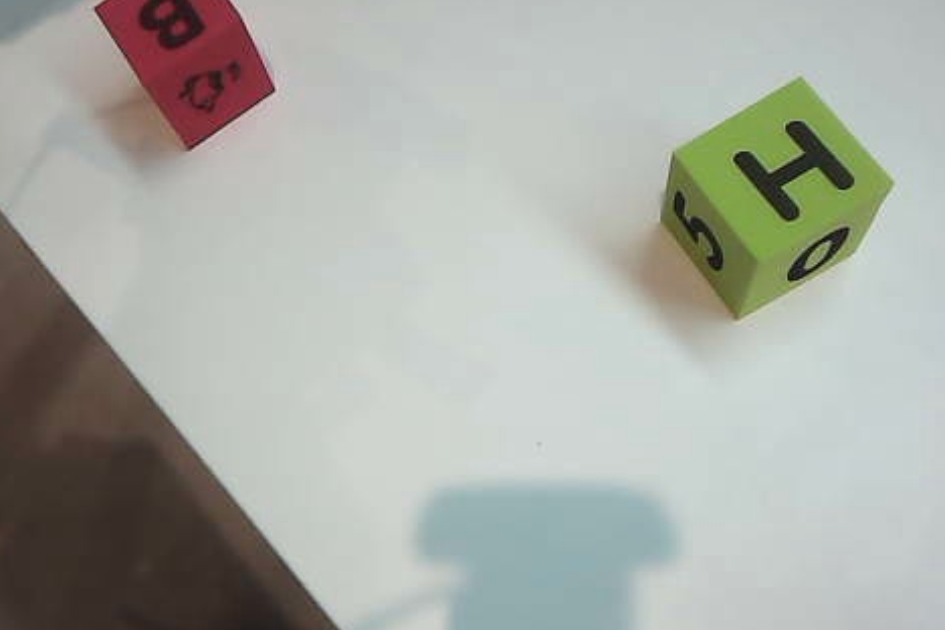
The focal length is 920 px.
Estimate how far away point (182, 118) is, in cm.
40.9
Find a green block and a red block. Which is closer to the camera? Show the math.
Green block: at (774, 194), depth: about 30.6 cm
Red block: at (172, 23), depth: about 38.7 cm
Depths: 30.6 < 38.7
Closer: green block
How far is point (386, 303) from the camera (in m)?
0.383
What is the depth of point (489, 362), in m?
0.366
